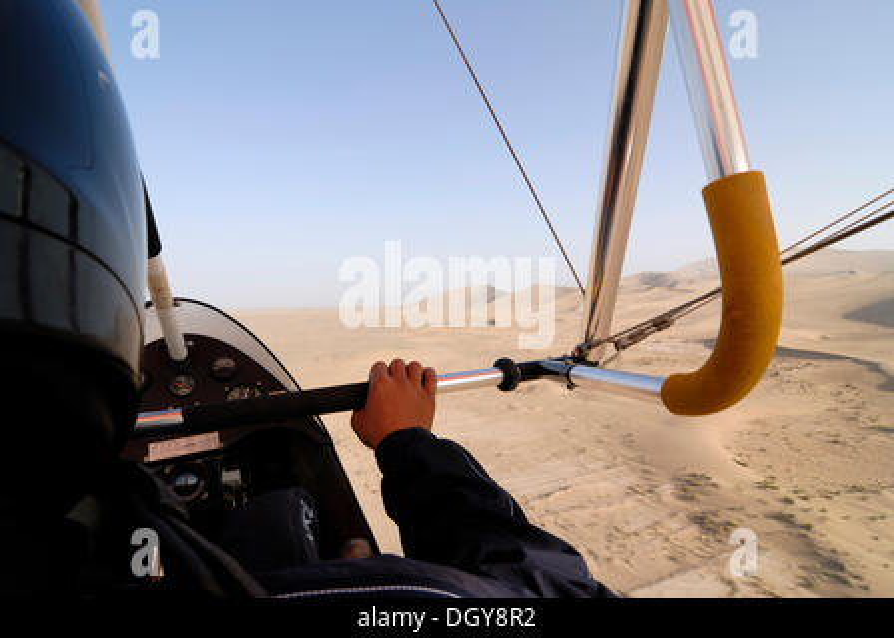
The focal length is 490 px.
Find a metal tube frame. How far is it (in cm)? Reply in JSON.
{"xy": [473, 383], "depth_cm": 66.5}
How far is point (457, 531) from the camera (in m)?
0.46
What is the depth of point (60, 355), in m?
0.28
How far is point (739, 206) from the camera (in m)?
0.35
